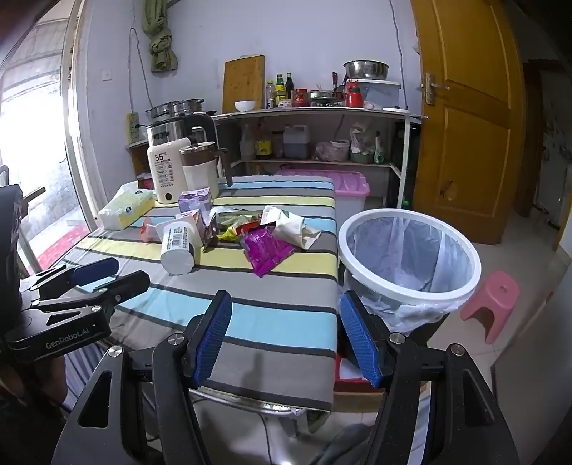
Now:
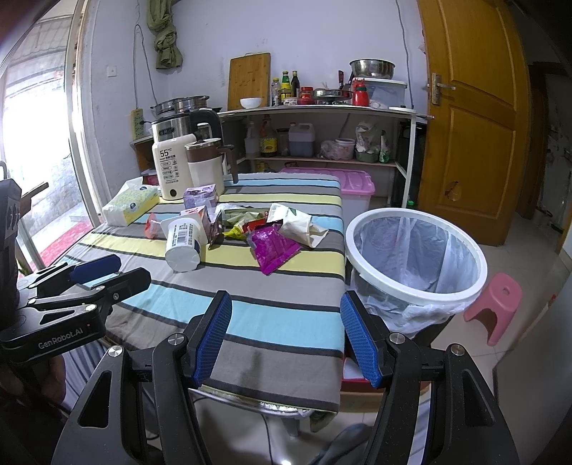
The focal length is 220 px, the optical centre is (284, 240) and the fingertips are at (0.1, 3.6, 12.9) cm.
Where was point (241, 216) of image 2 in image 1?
[235, 219]
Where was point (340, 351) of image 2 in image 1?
[333, 351]
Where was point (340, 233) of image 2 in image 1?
[333, 234]
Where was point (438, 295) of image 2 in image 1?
[431, 295]
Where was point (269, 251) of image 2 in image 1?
[262, 253]
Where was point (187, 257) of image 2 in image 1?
[182, 259]
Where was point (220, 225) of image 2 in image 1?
[214, 228]
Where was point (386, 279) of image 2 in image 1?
[379, 279]
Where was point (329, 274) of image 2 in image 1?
[321, 275]
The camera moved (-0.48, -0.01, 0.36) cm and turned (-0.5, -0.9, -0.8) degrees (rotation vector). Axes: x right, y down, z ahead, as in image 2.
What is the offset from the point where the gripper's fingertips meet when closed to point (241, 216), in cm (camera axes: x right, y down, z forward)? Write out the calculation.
In image 1: (235, 219)
Lens distortion: small
With the camera's turn undone = (235, 219) rotated by (0.5, 0.9, 0.8) degrees = (239, 216)
Disparity in x = 239 - 241 = -2 px, too small to triangulate
Depth by eye ≈ 36.7 cm
Right of the camera = (x - centre x) × depth / focal length = (241 - 284) × 36.7 / 220 = -7.2 cm
Down from the camera = (y - centre y) × depth / focal length = (216 - 240) × 36.7 / 220 = -4.0 cm
Offset = (right, down, depth) - fingertips = (-7.2, -4.0, 36.7) - (0.1, 3.6, 12.9) = (-7.3, -7.6, 23.8) cm
Between the fingers? no
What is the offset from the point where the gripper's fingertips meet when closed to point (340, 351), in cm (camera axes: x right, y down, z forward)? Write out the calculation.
In image 1: (333, 351)
Lens distortion: too large to triangulate
Depth by eye ≈ 17.7 cm
Right of the camera ≈ 5.1 cm
Down from the camera ≈ 10.1 cm
Offset = (right, down, depth) - fingertips = (5.1, 10.1, 17.7) - (0.1, 3.6, 12.9) = (5.0, 6.5, 4.8) cm
Between the fingers? no
